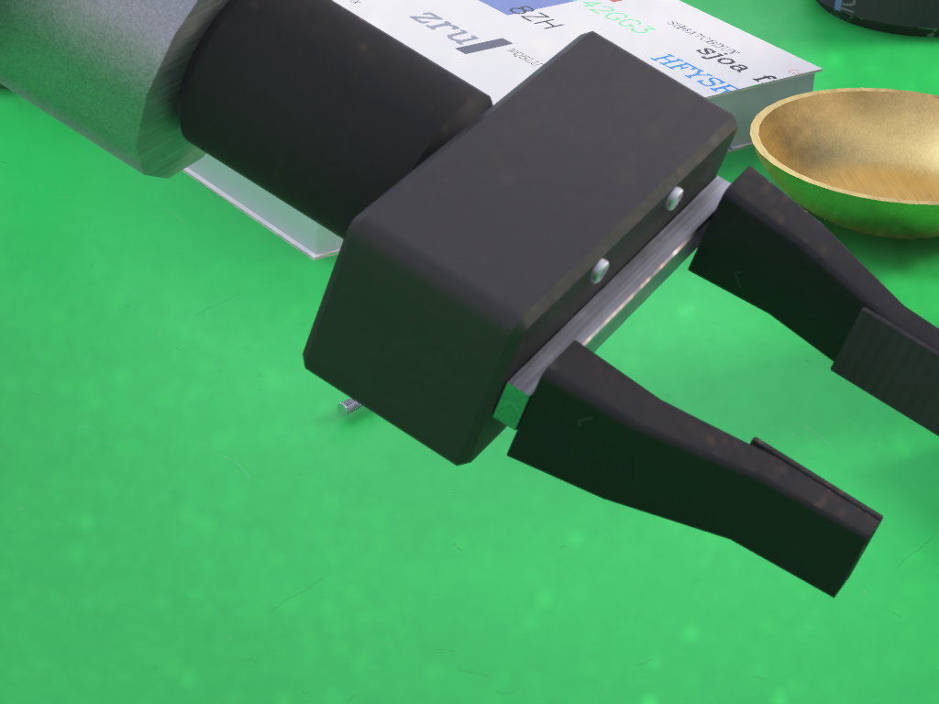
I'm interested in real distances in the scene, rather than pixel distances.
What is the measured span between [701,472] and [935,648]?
0.717 feet

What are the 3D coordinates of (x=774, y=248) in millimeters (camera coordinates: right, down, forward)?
(63, -21, 564)

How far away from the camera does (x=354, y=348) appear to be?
519 millimetres

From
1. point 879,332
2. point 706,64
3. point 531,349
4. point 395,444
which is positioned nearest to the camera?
point 531,349

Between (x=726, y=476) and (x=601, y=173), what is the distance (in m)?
0.072

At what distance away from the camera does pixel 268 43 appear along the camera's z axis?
1.787 ft

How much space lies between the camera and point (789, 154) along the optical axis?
0.956 m

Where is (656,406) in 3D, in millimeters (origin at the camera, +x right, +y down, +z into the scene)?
(35, 10, 507)

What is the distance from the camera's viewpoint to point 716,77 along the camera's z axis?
983 mm

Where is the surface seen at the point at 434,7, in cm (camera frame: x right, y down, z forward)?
(-1.3, -13.0, 103.2)

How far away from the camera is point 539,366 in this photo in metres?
0.514

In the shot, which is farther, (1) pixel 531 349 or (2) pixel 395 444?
(2) pixel 395 444

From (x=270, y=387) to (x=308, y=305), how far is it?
0.056 m

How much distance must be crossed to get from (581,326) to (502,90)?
0.443 meters

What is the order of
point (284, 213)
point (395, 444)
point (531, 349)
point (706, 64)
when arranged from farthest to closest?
point (706, 64), point (284, 213), point (395, 444), point (531, 349)

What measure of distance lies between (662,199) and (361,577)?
0.207 meters

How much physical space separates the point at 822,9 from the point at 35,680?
0.563 m

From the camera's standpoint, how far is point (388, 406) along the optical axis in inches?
20.52

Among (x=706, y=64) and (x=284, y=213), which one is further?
(x=706, y=64)

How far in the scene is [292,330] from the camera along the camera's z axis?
843 millimetres

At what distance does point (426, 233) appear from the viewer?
50.9cm

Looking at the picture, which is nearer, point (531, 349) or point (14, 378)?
point (531, 349)

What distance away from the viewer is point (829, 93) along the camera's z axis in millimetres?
973
